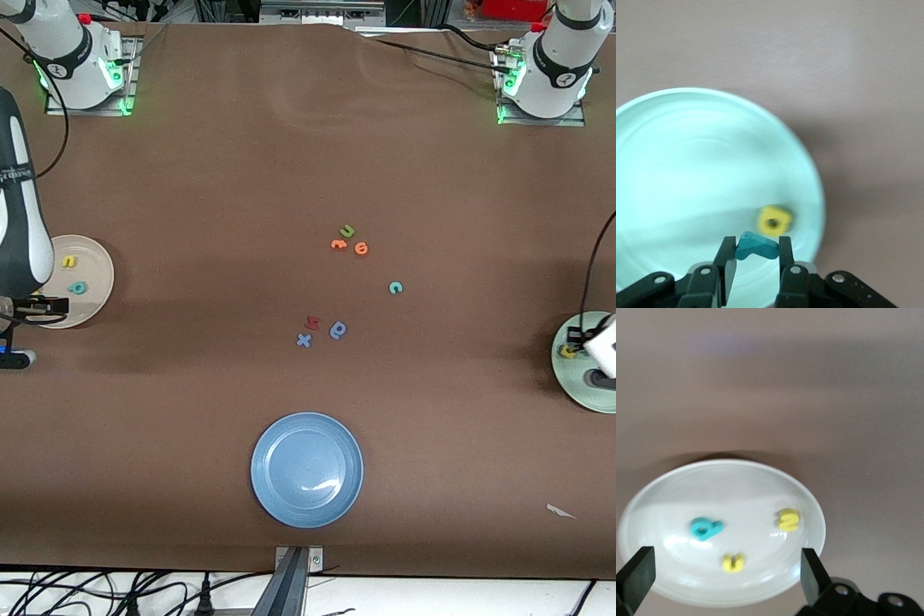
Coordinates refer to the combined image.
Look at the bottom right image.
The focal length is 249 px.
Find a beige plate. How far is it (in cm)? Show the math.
Location: (649, 508)
Endpoints: (618, 533), (825, 533)
Apparent size = 825 - 618 = 207 px
True size ~ 19.8 cm
Depth = focal length * true size / apparent size = 249 * 19.8 / 207 = 23.8 cm
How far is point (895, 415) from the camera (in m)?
0.215
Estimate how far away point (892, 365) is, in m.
0.194
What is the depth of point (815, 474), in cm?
24.0
